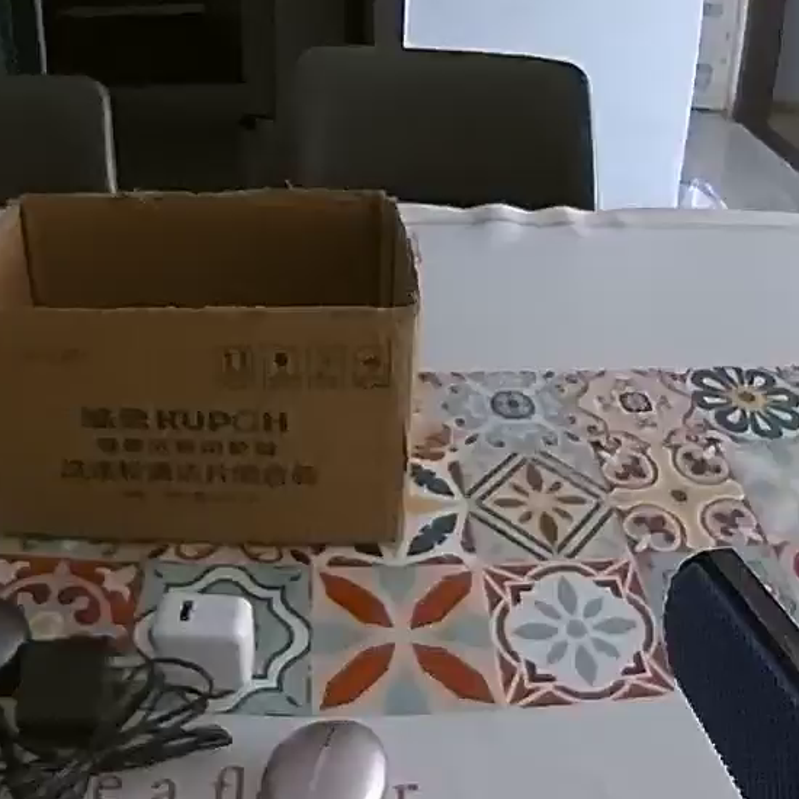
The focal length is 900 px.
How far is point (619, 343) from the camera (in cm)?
66.6
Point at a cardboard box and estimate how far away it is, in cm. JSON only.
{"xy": [170, 368], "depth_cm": 42.4}
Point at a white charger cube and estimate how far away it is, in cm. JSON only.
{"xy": [209, 631], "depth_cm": 38.2}
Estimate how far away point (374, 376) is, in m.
0.42
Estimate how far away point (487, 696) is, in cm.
39.4
